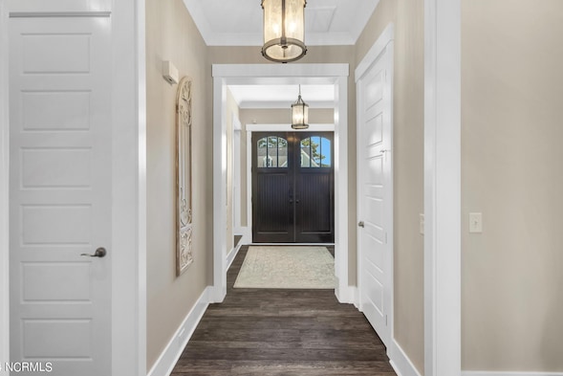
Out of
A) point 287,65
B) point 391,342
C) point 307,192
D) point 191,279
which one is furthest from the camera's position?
point 307,192

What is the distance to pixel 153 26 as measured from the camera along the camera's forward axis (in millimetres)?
1885

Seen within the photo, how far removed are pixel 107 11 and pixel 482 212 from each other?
89.9 inches

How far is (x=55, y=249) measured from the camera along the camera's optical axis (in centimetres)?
177

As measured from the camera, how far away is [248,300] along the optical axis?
11.5 ft

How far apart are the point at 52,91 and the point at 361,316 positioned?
9.88 ft

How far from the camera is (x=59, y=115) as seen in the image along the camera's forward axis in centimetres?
175

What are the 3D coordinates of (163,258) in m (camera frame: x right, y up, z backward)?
(-0.77, -0.46, -2.10)

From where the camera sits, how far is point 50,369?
1.77 m

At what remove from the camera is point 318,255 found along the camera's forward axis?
570cm

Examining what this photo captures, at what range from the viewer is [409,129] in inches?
80.9

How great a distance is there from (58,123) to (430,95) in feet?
6.55

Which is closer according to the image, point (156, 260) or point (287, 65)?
point (156, 260)

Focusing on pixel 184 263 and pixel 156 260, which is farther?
pixel 184 263

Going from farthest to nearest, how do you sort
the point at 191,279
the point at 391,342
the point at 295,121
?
the point at 295,121, the point at 191,279, the point at 391,342

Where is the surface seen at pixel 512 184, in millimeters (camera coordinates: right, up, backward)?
(1242, 22, -1782)

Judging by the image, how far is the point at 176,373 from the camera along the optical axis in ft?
6.99

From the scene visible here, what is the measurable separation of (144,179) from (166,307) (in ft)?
3.08

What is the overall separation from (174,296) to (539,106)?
2527 millimetres

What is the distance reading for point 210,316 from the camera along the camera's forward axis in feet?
10.2

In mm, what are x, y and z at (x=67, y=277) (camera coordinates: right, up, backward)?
(-1185, -497, -1774)

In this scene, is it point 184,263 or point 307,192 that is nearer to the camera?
point 184,263

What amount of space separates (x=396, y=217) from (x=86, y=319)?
2021 millimetres
